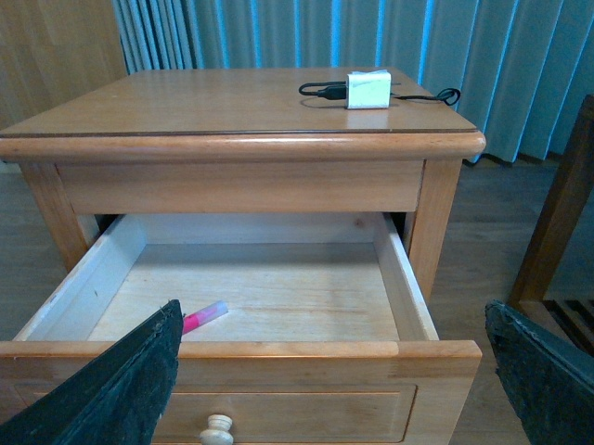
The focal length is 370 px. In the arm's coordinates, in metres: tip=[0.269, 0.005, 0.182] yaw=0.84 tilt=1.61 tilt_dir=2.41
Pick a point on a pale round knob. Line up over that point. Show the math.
Pale round knob: at (219, 425)
Spot straight below the gripper: below the image
Gap right in the image ≈ -0.072 m
Gap up in the image ≈ 0.089 m
Image right, in the arm's axes = (cos(yaw), sin(yaw)) = (cos(0.84), sin(0.84)) = (0.667, 0.745)
Image up, in the arm's axes = (-sin(yaw), cos(yaw)) = (-0.745, 0.667)
Move = gap right * image right + gap up * image up = -0.072 * (0.667, 0.745) + 0.089 * (-0.745, 0.667) = (-0.114, 0.006) m
Target = tip + move = (0.269, 0.005) + (-0.114, 0.006) = (0.155, 0.011) m
Distance to move = sqrt((-0.114)^2 + 0.006^2) = 0.114 m
Lined up before moving (within 0.02 m)? 0.114 >= 0.02, so no
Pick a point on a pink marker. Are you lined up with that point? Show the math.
Pink marker: at (217, 310)
Spot straight below the gripper: below the image
Gap right in the image ≈ -0.107 m
Gap up in the image ≈ 0.247 m
Image right, in the arm's axes = (cos(yaw), sin(yaw)) = (cos(0.84), sin(0.84)) = (0.667, 0.745)
Image up, in the arm's axes = (-sin(yaw), cos(yaw)) = (-0.745, 0.667)
Move = gap right * image right + gap up * image up = -0.107 * (0.667, 0.745) + 0.247 * (-0.745, 0.667) = (-0.255, 0.085) m
Target = tip + move = (0.269, 0.005) + (-0.255, 0.085) = (0.014, 0.090) m
Distance to move = sqrt((-0.255)^2 + 0.085^2) = 0.269 m
Lined up (within 0.02 m)? 0.269 >= 0.02, so no
